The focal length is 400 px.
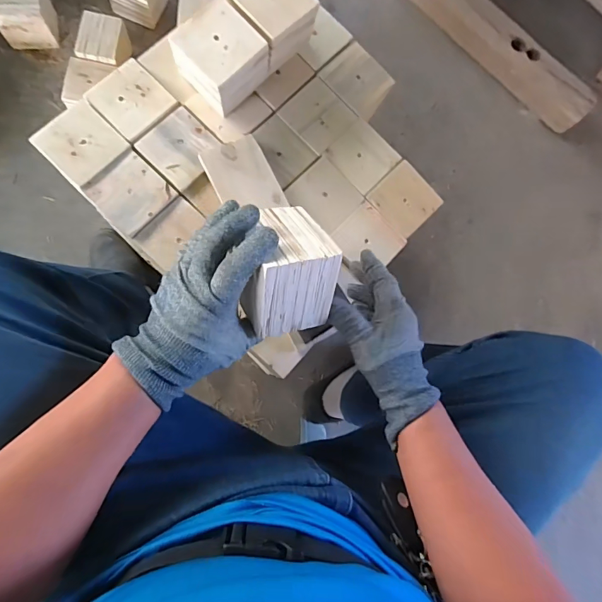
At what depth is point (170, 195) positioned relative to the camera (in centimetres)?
55.0

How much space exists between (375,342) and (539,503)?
0.270 m

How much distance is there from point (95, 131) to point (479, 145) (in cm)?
83.9

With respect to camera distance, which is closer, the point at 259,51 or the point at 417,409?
the point at 417,409

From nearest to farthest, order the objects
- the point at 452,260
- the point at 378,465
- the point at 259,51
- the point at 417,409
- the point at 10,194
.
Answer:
the point at 417,409 < the point at 378,465 < the point at 259,51 < the point at 10,194 < the point at 452,260

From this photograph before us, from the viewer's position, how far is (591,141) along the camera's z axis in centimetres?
99.9

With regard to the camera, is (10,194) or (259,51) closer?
(259,51)

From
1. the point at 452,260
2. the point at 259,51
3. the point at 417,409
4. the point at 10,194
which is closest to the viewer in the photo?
the point at 417,409

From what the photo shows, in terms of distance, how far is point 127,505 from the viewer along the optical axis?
14.00 inches

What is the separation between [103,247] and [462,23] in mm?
944

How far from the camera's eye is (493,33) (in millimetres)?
926

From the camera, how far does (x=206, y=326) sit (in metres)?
0.345

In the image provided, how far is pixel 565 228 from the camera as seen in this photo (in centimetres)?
96.7

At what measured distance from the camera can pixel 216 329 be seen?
13.87 inches

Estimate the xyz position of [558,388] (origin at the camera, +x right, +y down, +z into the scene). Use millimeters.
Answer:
(293, 99, 461)

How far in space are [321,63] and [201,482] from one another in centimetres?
58.9

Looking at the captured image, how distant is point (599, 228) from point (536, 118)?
1.030 ft

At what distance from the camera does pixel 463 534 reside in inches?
14.06

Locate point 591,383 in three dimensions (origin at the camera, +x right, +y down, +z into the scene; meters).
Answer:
(0.328, 0.093, 0.457)

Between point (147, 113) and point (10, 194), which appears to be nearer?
point (147, 113)

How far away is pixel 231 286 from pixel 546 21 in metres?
1.250

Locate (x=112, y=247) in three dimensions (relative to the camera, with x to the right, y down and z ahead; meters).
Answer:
(-0.348, -0.099, 0.746)

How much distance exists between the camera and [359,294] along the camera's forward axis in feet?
1.635
